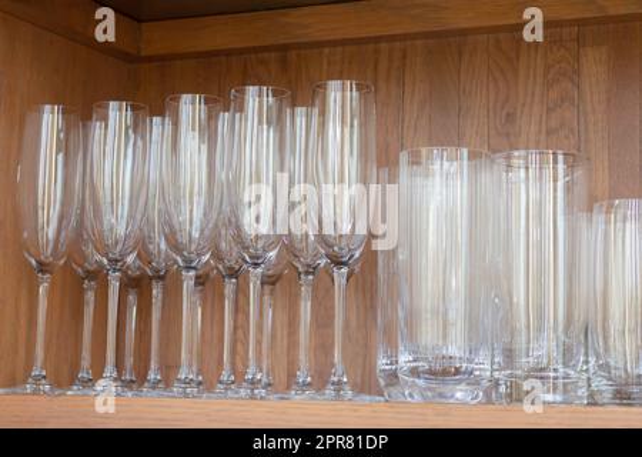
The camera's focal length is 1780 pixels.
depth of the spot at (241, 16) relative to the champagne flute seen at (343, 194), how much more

Roughly 0.8 ft

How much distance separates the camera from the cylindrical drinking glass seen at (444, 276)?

Roughly 3.9 ft

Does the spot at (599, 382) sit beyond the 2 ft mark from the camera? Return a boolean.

True

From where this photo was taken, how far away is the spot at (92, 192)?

Roughly 4.3 ft

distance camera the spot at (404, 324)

Roughly 4.0 ft

